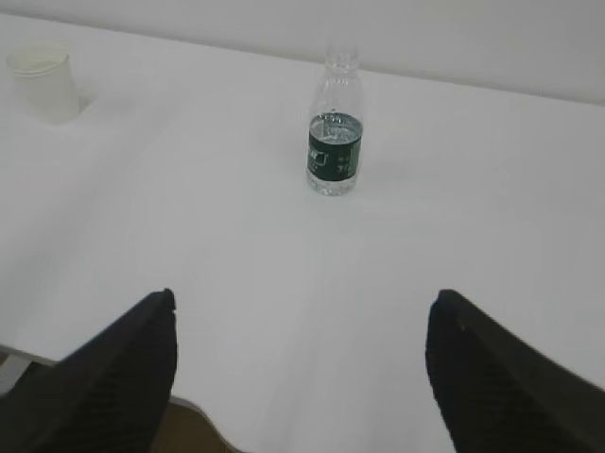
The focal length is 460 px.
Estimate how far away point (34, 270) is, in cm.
45.5
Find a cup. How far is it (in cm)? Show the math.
Position in the image: (43, 82)
Opposite edges: (31, 44), (63, 121)
Size in pixels = sqrt((63 - 31)^2 + (121 - 44)^2) = 83 px
Actual size ≈ 11.6 cm
Distance from the camera = focal length * actual size / size in pixels = 460 * 11.6 / 83 = 64.3 cm
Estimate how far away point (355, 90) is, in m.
0.464
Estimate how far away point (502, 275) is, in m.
0.468
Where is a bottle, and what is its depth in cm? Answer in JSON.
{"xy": [336, 127], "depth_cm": 47.4}
